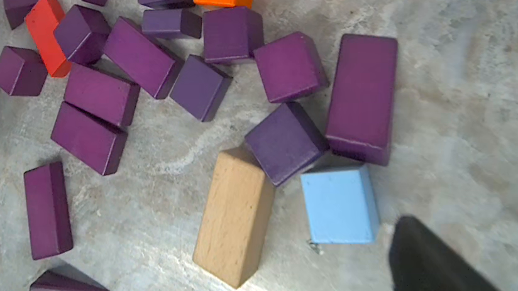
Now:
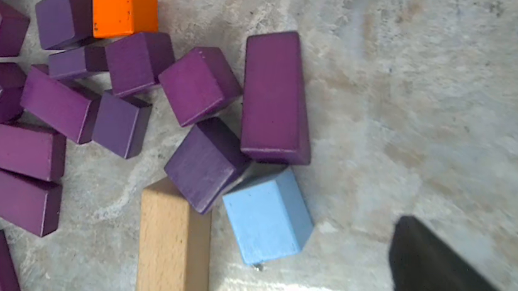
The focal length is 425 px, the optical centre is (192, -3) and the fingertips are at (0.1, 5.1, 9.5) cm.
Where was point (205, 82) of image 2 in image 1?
[300, 66]
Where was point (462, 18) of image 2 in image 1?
out of view
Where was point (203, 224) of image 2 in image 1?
[269, 198]
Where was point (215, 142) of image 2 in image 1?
[301, 124]
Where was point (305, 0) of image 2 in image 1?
[411, 11]
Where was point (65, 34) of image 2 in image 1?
out of view
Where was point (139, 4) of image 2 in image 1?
out of view
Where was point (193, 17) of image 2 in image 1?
[289, 4]
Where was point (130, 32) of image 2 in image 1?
[230, 5]
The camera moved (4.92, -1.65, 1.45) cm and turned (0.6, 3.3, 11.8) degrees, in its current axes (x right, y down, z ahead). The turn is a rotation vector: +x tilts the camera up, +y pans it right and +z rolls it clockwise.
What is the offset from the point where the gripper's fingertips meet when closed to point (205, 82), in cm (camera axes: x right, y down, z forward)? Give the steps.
Same point in image 1: (300, 66)
Lens distortion: small
Without the rotation = (300, 66) rotated by (-0.6, -3.3, -11.8) degrees = (287, 49)
Parallax in x = 287 - 205 = 82 px
Pixels from centre = 287 - 192 = 95 px
Depth = (focal length * move right - pixels from centre * move ahead) / parallax = (425 * 4.92 - 95 * 1.45) / 82 = (2091 - 137.75) / 82 = 1953.25 / 82 = 23.8 cm
Right of the camera ~ 0.7 cm
Down from the camera ~ 4.5 cm
Offset = (right, down, depth) - fingertips = (0.7, 4.5, 23.8) - (0.1, 5.1, 9.5) = (0.6, -0.6, 14.3) cm
If I closed now, would that point be between the fingertips? no
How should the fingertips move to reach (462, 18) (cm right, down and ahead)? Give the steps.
Same point in image 1: out of view, so can't triangulate
Estimated depth ~ 21.0 cm
Right of the camera = (x - centre x) * depth / focal length = (462 - 192) * 21.0 / 425 = 13.3 cm
Down from the camera = (y - centre y) * depth / focal length = (18 - (-3)) * 21.0 / 425 = 1.0 cm
Offset = (right, down, depth) - fingertips = (13.3, 1.0, 21.0) - (0.1, 5.1, 9.5) = (13.2, -4.1, 11.5) cm
If I closed now, would that point be between the fingertips? no
